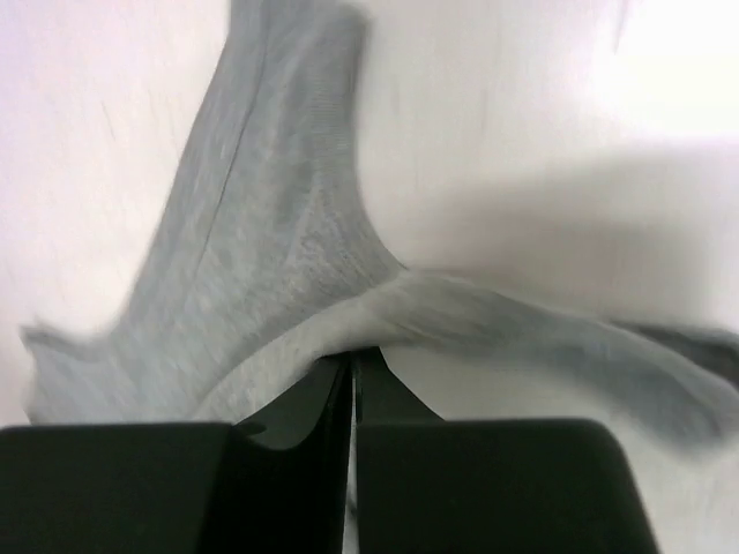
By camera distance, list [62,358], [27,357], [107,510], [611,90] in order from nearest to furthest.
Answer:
1. [107,510]
2. [611,90]
3. [62,358]
4. [27,357]

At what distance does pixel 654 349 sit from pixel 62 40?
0.25 metres

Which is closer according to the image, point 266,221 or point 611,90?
point 611,90

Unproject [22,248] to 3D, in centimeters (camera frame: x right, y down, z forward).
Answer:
(-19.8, -1.8, 25.4)

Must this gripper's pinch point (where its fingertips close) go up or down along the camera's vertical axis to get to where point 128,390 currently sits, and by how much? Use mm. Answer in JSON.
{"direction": "down", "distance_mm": 38}

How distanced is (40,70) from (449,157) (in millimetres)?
199

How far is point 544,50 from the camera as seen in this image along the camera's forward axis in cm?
11.0

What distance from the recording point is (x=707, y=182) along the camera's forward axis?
10.1cm

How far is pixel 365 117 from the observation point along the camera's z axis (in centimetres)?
13.6

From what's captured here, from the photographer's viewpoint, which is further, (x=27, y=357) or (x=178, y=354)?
(x=27, y=357)

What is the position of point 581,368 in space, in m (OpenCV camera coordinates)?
(0.058, 0.024, 0.124)

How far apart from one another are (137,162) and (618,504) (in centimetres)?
20.7

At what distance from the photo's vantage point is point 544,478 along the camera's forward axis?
0.102 ft

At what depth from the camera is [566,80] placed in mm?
109

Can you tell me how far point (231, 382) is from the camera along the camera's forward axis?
7.63 inches

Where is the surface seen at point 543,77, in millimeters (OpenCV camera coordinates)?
(42, -50, 111)

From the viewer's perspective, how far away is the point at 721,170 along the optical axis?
100 mm

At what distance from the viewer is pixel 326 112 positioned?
0.14 meters

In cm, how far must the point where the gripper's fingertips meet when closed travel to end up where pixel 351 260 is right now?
2.6

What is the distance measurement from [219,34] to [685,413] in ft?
0.59

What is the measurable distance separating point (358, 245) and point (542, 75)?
71mm

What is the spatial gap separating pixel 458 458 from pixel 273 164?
5.50 inches

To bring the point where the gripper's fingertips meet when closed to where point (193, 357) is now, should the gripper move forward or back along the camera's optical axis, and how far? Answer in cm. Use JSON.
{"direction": "forward", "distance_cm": 5.3}

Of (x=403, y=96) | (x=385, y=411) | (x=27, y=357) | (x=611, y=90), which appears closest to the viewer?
(x=385, y=411)

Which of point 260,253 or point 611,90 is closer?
point 611,90

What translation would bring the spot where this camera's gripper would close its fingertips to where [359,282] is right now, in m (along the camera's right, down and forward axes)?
(0.001, -0.019, 0.002)

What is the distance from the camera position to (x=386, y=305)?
148mm
